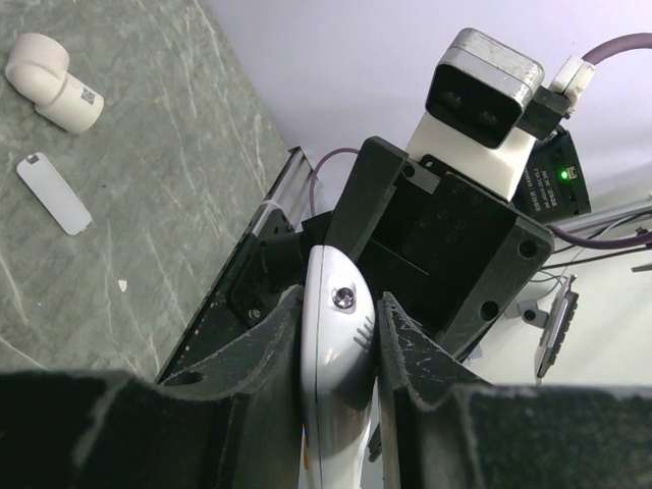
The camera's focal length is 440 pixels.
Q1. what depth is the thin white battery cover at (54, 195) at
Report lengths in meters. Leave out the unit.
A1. 0.338

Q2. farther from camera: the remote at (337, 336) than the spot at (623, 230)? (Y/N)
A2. N

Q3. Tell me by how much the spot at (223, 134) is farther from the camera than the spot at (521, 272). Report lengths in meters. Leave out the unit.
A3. 0.388

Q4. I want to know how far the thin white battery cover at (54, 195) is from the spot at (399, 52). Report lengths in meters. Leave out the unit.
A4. 0.512

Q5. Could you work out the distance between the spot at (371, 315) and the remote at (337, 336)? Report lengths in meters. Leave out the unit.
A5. 0.012

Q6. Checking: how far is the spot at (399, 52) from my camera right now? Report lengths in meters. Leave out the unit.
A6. 0.656

